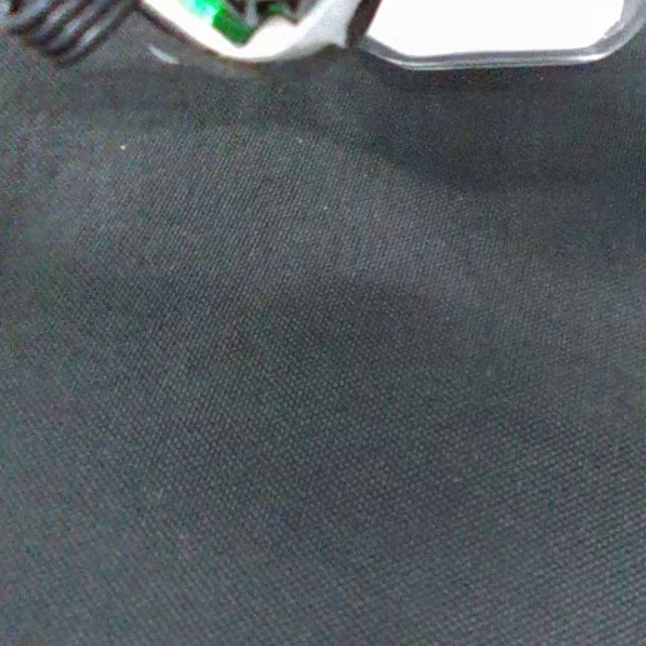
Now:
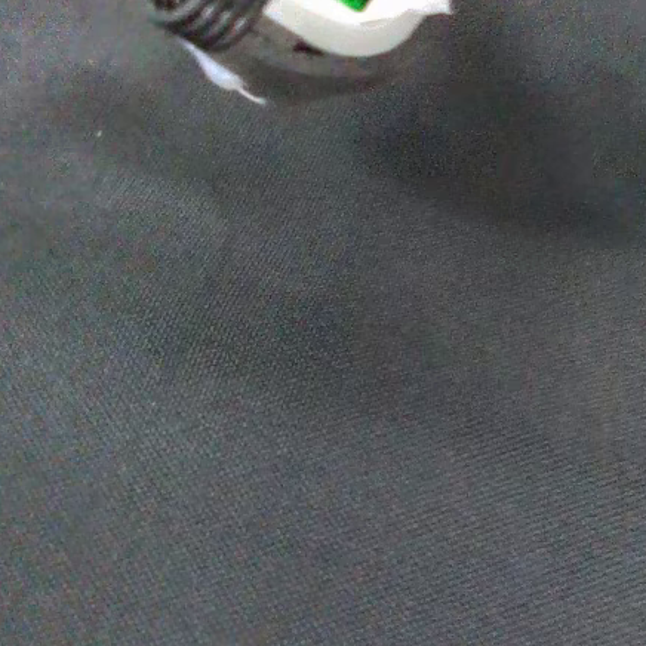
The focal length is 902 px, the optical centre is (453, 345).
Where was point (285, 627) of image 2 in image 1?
out of view
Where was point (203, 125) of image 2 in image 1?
[430, 177]
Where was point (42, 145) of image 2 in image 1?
[273, 214]
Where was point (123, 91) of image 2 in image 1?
[341, 151]
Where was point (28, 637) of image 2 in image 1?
out of view
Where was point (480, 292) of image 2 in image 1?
out of view
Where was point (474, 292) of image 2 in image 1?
out of view
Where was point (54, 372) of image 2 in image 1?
[344, 448]
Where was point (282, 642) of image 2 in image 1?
out of view
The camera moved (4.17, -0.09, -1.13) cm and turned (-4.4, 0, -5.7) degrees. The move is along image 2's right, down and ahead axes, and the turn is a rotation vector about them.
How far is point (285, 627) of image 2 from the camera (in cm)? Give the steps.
Same point in image 1: out of view, so can't triangulate
Depth by eye ≈ 11.7 cm
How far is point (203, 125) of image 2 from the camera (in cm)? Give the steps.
Same point in image 1: (430, 177)
Lens distortion: small
Corrected for the turn = (430, 177) rotated by (4.4, 0, 5.7) degrees = (450, 103)
Shift in x = 450 - 203 = 247 px
Pixels from centre = 450 - 453 = -3 px
Depth = (focal length · move right - pixels from centre · move ahead) / shift = (902 · 4.17 - (-3) · (-1.13)) / 247 = (3761.34 - 3.39) / 247 = 3757.95 / 247 = 15.2 cm
